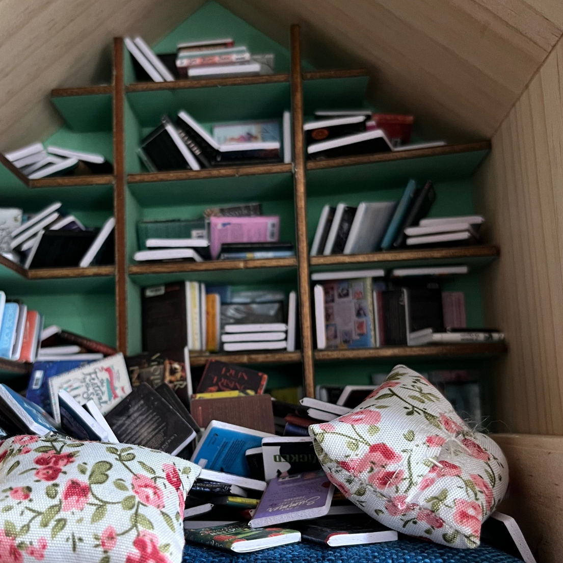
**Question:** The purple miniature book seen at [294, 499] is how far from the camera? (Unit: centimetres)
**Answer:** 22.8 centimetres.

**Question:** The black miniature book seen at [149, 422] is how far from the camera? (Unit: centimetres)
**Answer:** 25.8 centimetres.

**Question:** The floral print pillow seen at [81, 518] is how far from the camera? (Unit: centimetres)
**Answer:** 19.2 centimetres.

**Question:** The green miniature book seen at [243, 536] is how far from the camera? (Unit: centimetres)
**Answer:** 21.0 centimetres.

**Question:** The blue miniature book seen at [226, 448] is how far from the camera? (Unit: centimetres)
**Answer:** 25.0 centimetres.

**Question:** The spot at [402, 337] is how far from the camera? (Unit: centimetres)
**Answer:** 30.4 centimetres.

